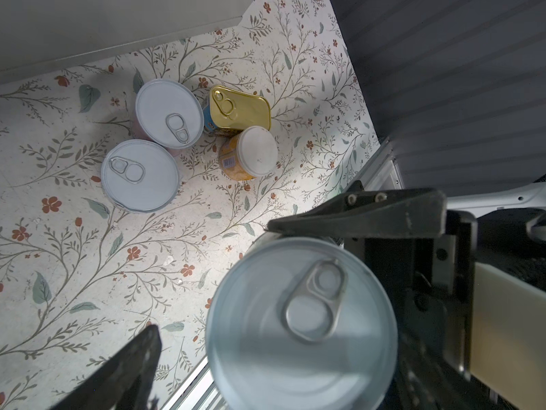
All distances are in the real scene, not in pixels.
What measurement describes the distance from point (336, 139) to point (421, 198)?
0.47m

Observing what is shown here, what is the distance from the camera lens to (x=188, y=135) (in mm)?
279

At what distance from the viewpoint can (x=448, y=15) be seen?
47.5 centimetres

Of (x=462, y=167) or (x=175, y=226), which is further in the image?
(x=462, y=167)

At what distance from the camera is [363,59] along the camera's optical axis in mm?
619

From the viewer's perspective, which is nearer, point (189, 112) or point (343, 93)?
point (189, 112)

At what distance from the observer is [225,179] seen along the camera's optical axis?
0.37 metres

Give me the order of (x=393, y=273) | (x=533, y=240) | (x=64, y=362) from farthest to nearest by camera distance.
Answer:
(x=64, y=362) → (x=533, y=240) → (x=393, y=273)

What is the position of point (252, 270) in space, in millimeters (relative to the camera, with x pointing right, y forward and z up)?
(-8, 93, -25)

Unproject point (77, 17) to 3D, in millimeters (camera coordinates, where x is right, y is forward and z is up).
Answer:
(-174, 205, 156)

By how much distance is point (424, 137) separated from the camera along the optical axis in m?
0.63

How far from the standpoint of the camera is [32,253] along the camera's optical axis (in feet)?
0.79

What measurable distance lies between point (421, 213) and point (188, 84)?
1.146 ft

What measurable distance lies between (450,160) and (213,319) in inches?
29.39

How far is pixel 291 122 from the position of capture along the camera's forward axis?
460 millimetres

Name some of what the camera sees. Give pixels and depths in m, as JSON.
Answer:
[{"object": "gold tin", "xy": [240, 110], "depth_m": 0.336}, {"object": "blue can", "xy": [299, 319], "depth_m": 0.094}]

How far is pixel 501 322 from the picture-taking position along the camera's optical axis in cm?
10.6

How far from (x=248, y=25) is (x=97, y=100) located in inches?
10.92
